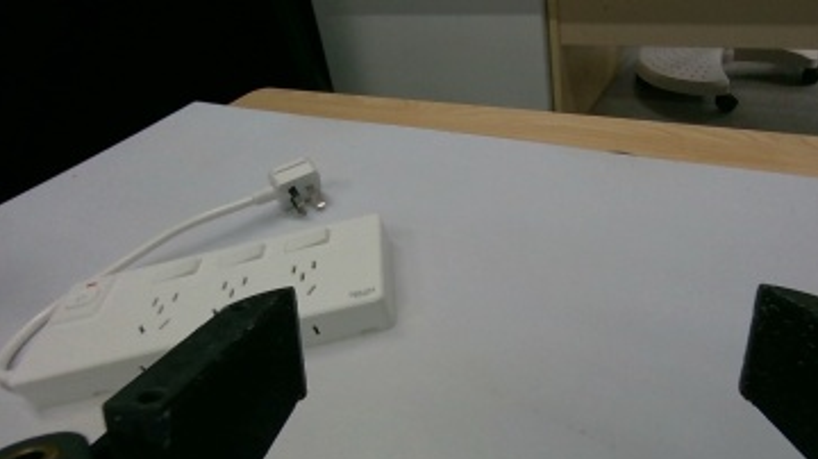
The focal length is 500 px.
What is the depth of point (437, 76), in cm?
159.7
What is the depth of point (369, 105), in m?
0.593
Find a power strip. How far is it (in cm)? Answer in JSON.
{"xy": [123, 316], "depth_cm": 29.3}
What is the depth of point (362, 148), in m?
0.464
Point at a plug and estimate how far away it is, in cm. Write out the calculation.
Position in the image: (296, 185)
Edges: (289, 162), (306, 212)
Apparent size = √((306 − 289)² + (212 − 162)²) = 53 px
Real size ≈ 4.0 cm
Distance from the camera = focal length × real size / apparent size = 500 × 4.0 / 53 = 37.7 cm
